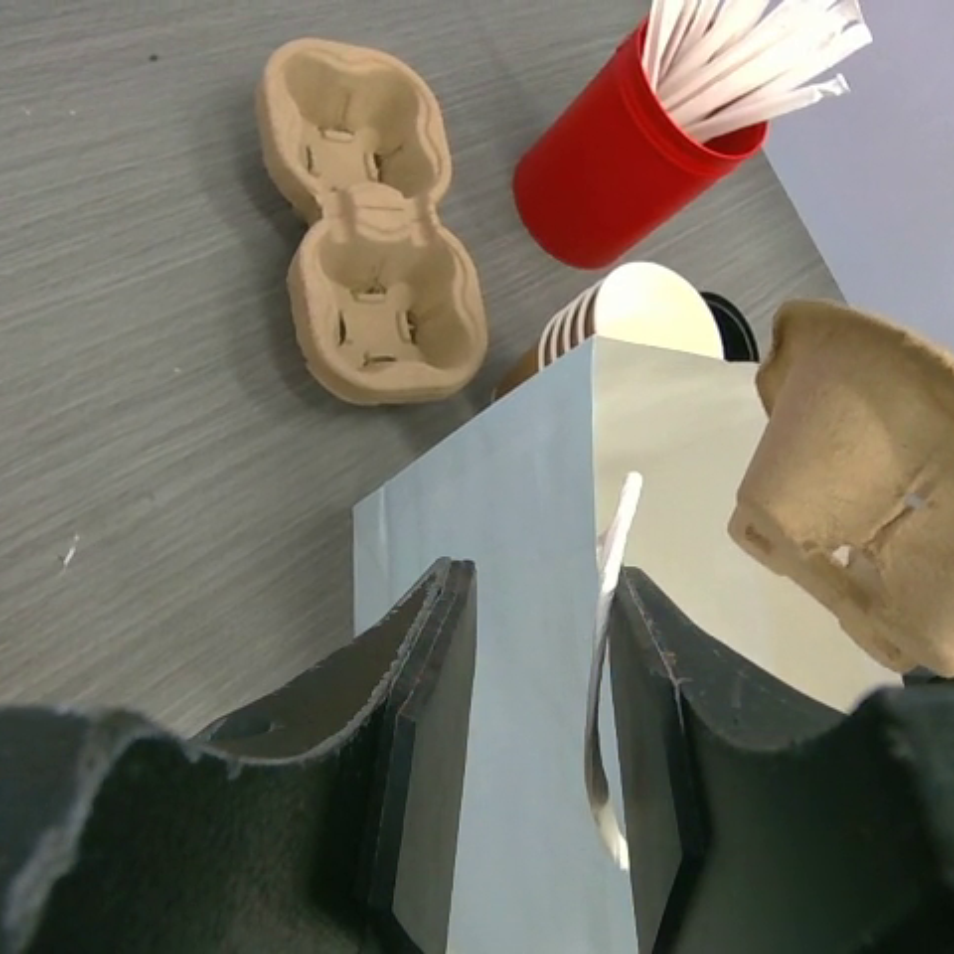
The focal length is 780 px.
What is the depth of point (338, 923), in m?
0.06
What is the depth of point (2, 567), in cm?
36.5
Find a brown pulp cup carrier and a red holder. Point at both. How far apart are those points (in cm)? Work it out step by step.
Brown pulp cup carrier: at (384, 283), depth ≈ 47.0 cm
Red holder: at (615, 167), depth ≈ 49.9 cm
Difference across the image ≈ 16.3 cm
Depth difference = 49.9 - 47.0 = 2.9 cm
Distance = √(difference across the image² + depth difference²) = √(16.3² + 2.9²) = 16.6 cm
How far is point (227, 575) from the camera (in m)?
0.42
